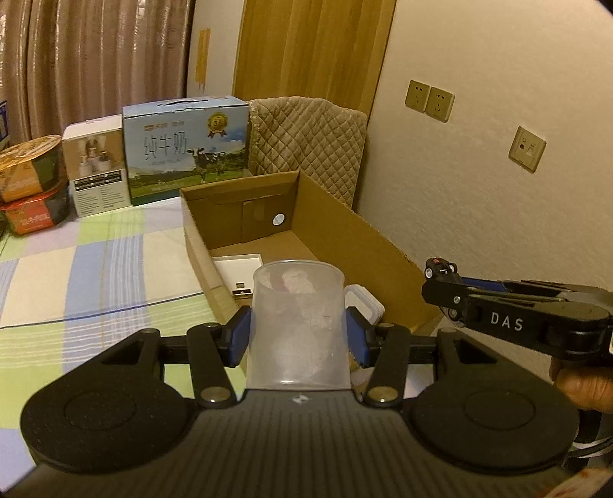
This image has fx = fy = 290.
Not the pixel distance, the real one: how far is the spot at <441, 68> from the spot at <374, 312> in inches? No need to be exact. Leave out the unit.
29
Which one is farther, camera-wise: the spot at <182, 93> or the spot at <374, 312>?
spot at <182, 93>
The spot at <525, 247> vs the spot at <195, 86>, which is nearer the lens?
spot at <525, 247>
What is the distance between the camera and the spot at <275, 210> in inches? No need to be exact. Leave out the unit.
20
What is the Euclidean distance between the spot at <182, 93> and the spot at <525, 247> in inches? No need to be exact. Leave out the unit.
62
